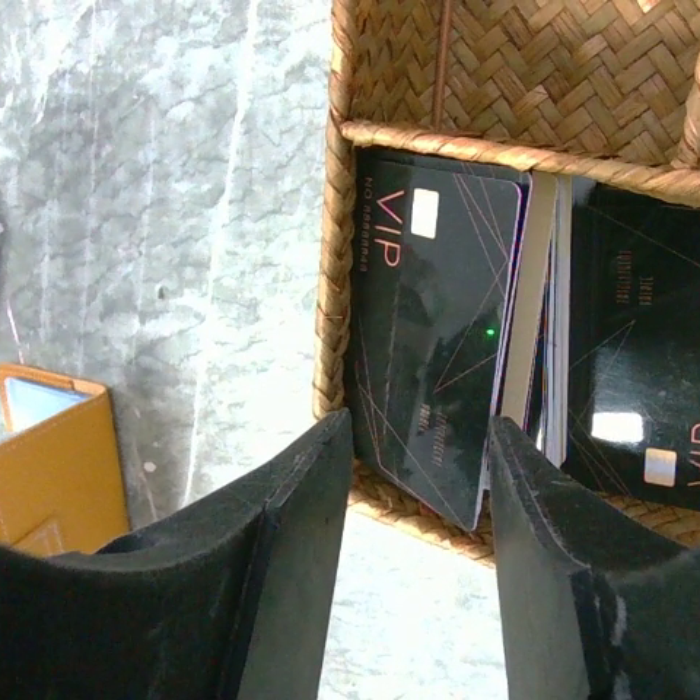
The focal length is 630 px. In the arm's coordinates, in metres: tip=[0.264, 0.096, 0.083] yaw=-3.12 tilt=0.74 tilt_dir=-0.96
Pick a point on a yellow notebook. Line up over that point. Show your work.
Yellow notebook: at (45, 477)
Spot straight below the gripper: (450, 402)
Error right in the image ≈ -0.202 m
Error up in the image ≈ -0.072 m
Image right, in the arm's axes = (cos(yaw), sin(yaw)) = (cos(-3.12), sin(-3.12)) = (-1.000, -0.022)
Image up, in the arm's axes = (-sin(yaw), cos(yaw)) = (0.022, -1.000)
Move = error right × image right + error up × image up = -0.202 × (-1.000, -0.022) + (-0.072) × (0.022, -1.000) = (0.200, 0.076) m
Target = tip + move = (0.264, 0.096) + (0.200, 0.076) = (0.464, 0.172) m
Length of the move = √(0.200² + 0.076²) = 0.214 m
Lined up already (within 0.02 m)? 0.214 ≥ 0.02, so no
